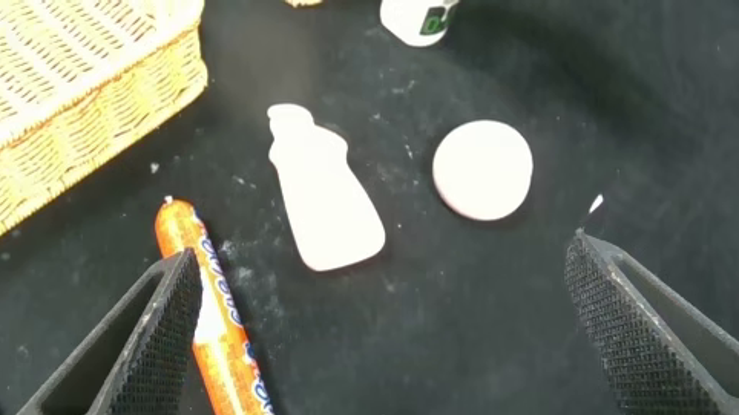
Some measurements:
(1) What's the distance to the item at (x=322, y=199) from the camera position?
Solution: 12.1 inches
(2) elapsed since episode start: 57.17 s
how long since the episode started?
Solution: 57.17 s
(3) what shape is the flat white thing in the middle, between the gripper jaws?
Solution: It's shaped like a bottle, with a narrow top and a wider base.
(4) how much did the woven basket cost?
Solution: Can't tell the basket's price from a photo.
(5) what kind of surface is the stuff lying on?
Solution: a dark, scuffed flat surface
